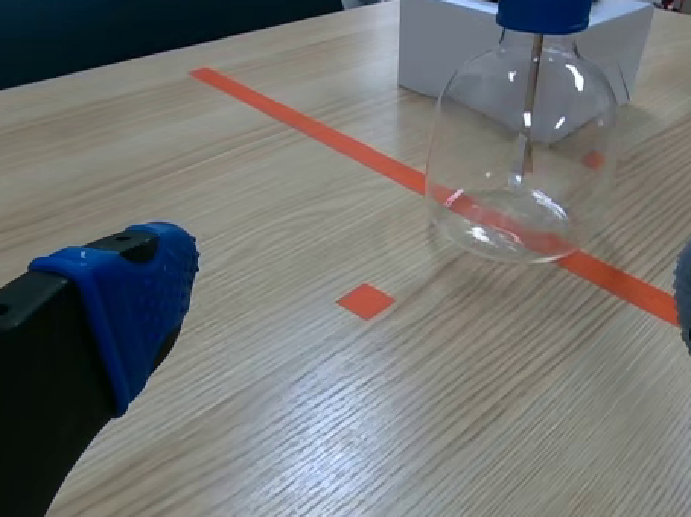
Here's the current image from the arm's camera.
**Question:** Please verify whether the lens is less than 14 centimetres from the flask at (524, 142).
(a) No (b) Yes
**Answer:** a

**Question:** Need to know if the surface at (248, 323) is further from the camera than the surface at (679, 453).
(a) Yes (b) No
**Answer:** a

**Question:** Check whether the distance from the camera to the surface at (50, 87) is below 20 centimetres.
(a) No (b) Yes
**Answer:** a

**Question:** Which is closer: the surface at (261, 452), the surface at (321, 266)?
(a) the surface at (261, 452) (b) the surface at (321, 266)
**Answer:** a

